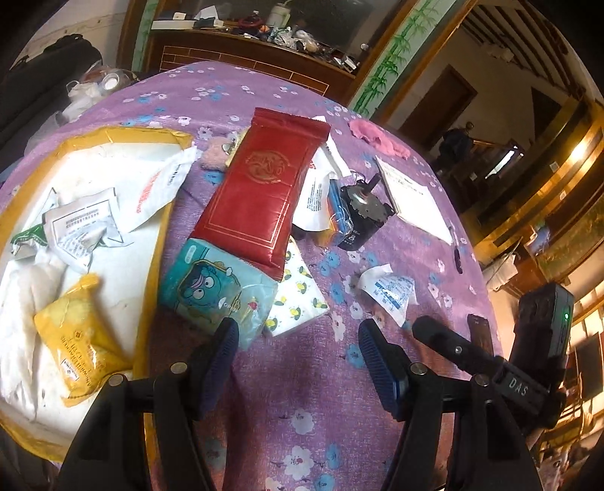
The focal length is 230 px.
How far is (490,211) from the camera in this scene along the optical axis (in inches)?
63.62

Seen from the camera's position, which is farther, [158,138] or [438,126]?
[438,126]

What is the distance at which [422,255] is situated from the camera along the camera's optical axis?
334 millimetres

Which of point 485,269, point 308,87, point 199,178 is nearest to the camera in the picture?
point 199,178

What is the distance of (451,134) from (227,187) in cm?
343.2

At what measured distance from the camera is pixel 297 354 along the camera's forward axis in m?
0.18

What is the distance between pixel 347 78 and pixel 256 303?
1.27 m

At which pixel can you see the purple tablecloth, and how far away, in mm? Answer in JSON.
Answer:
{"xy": [302, 397], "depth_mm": 157}

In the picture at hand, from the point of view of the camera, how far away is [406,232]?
34.4 cm

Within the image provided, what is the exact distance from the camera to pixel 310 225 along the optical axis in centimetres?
20.9

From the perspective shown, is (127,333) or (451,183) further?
(451,183)

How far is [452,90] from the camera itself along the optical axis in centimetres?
277.4

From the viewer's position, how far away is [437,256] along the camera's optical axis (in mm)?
356

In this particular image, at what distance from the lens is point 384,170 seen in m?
0.45

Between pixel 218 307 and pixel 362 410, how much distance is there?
149 millimetres

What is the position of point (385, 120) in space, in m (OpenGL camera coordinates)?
(0.510, 0.817, -1.107)

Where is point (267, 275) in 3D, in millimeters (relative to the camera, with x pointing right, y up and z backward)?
(-23, -11, -170)

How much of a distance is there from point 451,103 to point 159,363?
5.27 m
